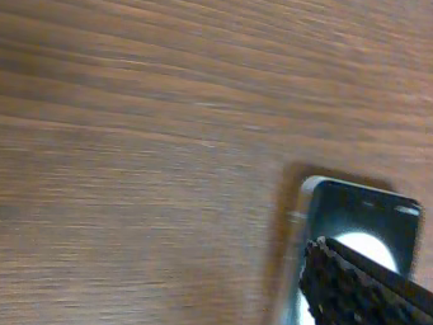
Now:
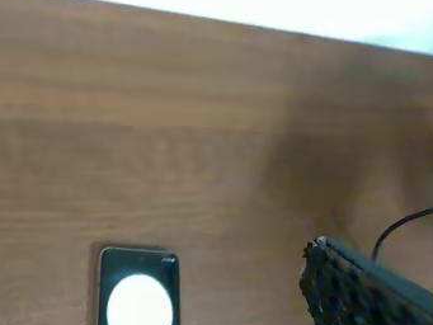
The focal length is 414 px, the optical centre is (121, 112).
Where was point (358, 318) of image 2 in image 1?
on the gripper
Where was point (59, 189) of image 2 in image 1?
[244, 40]
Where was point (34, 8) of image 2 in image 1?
out of view
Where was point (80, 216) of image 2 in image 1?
[274, 103]
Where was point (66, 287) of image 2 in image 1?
[234, 238]
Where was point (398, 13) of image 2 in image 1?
out of view
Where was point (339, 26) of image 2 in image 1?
out of view
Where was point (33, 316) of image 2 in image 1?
[172, 288]
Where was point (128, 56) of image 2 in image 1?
out of view
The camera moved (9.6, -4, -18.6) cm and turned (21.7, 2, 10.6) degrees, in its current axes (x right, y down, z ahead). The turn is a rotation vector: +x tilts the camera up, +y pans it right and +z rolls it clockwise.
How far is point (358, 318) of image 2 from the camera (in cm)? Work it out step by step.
Match in image 1: it moves with the camera, so can't triangulate
Depth by eye ≈ 8.1 cm
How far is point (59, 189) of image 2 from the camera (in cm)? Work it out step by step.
Match in image 1: (244, 40)
Lens distortion: small
Without the rotation = (244, 40) rotated by (-21.7, -2, -10.6) degrees = (227, 178)
Shift in x = 227 - 59 = 168 px
Pixels from centre = 227 - 121 = 106 px
Depth = (focal length × move right - pixels from centre × move ahead) / shift = (414 × 9.6 - 106 × (-18.6)) / 168 = (3974.4 - (-1971.6)) / 168 = 5946 / 168 = 35.4 cm
